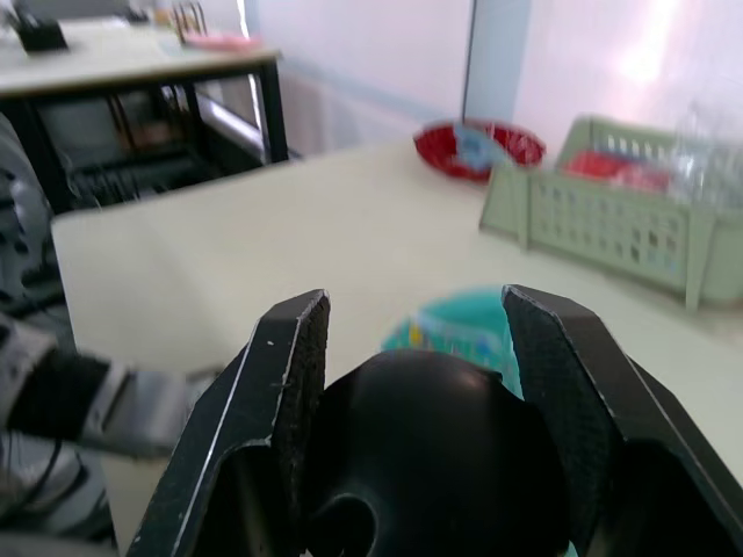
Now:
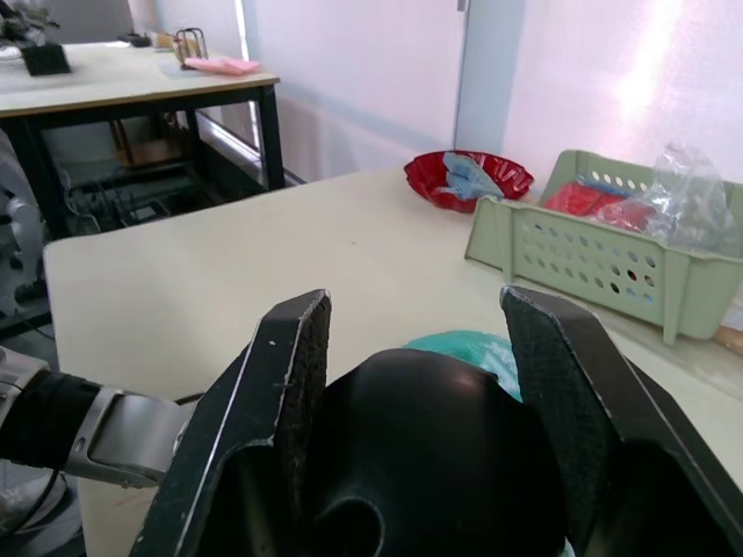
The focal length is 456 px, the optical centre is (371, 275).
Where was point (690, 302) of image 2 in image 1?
[714, 265]
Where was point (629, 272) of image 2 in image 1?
[651, 236]
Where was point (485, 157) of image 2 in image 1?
[496, 127]
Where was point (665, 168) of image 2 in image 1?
[688, 129]
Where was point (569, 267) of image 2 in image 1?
[587, 233]
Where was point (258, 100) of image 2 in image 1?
[259, 77]
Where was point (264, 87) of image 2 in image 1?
[265, 63]
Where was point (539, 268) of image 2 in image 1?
[556, 235]
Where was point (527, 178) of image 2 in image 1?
[540, 146]
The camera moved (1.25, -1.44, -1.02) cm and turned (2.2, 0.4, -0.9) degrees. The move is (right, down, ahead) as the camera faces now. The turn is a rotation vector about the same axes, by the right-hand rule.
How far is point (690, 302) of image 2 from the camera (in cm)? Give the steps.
Match in image 1: (714, 265)
Lens distortion: small
Without the rotation = (714, 265) rotated by (-2.2, -0.4, 0.9) degrees = (709, 288)
Parallax in x = 709 - 690 = 19 px
Pixels from centre = 709 - 371 = 338 px
Depth = (focal length * move right - pixels from centre * move ahead) / parallax = (456 * 1.25 - 338 * (-1.02)) / 19 = (570 - (-344.76)) / 19 = 914.76 / 19 = 48.1 cm
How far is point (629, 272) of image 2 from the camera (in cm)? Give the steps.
Match in image 1: (651, 236)
Lens distortion: small
Without the rotation = (651, 236) rotated by (-2.2, -0.4, 0.9) degrees = (646, 258)
Parallax in x = 646 - 629 = 17 px
Pixels from centre = 646 - 371 = 275 px
Depth = (focal length * move right - pixels from centre * move ahead) / parallax = (456 * 1.25 - 275 * (-1.02)) / 17 = (570 - (-280.5)) / 17 = 850.5 / 17 = 50.0 cm
